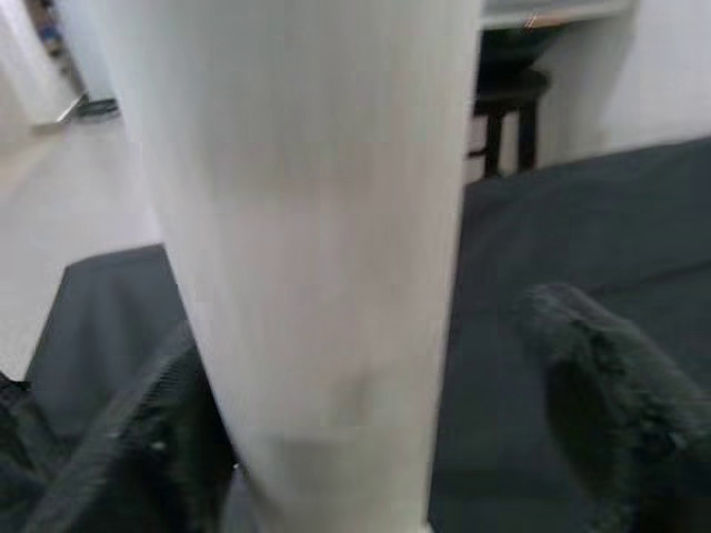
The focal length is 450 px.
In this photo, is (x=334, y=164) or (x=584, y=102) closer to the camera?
(x=334, y=164)

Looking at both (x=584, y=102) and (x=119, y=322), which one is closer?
(x=119, y=322)

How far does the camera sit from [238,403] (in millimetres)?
61

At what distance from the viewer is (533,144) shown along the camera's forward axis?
0.923 m

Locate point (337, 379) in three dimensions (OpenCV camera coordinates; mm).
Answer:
(-2, 14, 55)

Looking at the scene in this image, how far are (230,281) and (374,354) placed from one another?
0.064 ft

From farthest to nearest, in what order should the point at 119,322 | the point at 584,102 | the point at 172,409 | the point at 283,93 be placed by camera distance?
the point at 584,102 > the point at 119,322 > the point at 172,409 > the point at 283,93

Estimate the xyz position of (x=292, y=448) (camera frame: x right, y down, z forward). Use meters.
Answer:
(-0.008, 0.025, 0.062)

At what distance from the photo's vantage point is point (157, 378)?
2.52 inches

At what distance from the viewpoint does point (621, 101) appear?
0.785 meters

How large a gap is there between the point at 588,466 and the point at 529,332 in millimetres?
25

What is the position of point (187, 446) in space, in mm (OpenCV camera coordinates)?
(-23, 25, 62)

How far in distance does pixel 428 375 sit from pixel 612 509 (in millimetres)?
32

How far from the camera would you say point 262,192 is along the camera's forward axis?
46 mm

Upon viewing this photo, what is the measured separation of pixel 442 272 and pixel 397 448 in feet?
0.092

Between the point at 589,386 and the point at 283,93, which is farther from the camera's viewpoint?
the point at 589,386

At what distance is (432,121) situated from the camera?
0.046m

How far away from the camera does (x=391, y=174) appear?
0.151 ft

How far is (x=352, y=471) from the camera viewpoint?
65mm

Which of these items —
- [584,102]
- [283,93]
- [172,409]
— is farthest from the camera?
[584,102]

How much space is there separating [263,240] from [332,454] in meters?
0.033

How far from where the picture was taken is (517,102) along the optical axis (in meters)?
0.851

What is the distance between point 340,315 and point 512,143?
93.8cm
